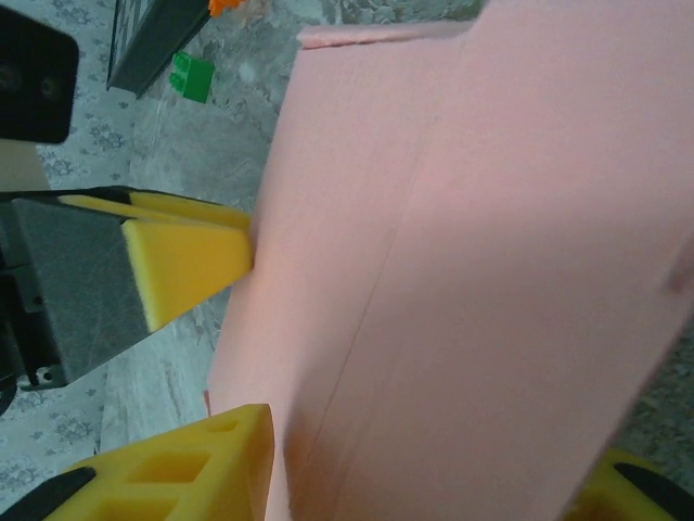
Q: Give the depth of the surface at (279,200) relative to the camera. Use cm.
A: 13.8 cm.
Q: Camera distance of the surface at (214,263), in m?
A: 0.139 m.
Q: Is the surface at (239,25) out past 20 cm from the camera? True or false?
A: True.
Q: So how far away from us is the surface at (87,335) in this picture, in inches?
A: 5.1 in.
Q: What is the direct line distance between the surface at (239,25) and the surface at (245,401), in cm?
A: 28.3 cm.
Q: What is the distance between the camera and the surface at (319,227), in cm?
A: 10.9 cm.
